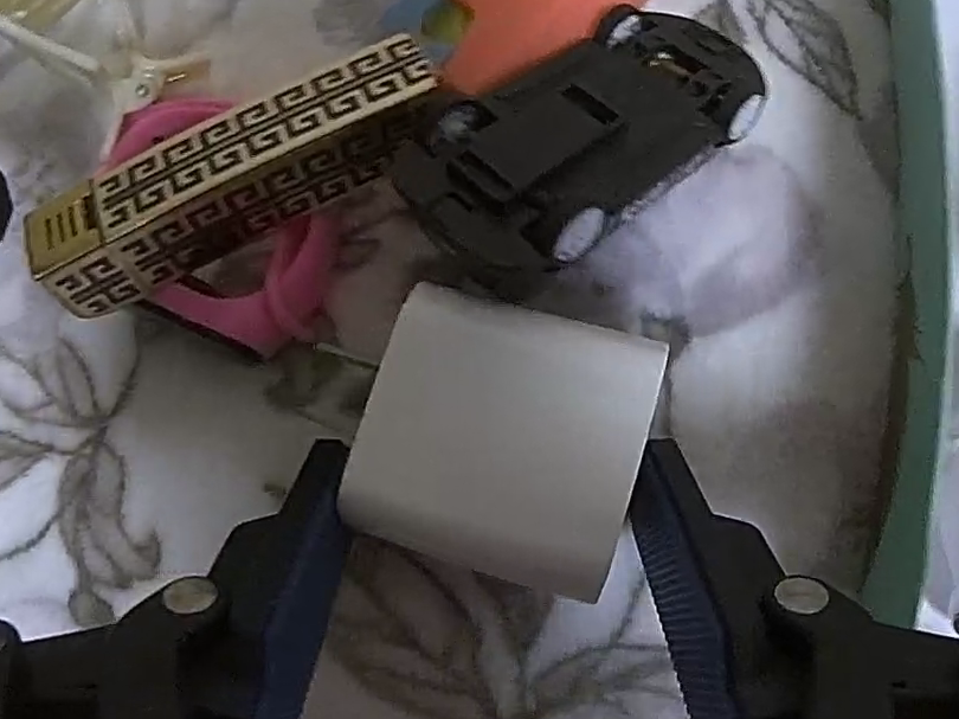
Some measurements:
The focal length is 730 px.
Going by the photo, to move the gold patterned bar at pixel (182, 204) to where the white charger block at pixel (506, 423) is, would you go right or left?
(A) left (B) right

B

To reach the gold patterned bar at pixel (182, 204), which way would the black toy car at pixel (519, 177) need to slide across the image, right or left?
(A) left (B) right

A

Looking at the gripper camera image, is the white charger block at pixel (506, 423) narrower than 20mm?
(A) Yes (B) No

B

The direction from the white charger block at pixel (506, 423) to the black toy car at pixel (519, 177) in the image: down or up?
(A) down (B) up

B

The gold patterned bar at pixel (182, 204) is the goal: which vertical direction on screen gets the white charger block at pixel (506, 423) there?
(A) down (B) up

B

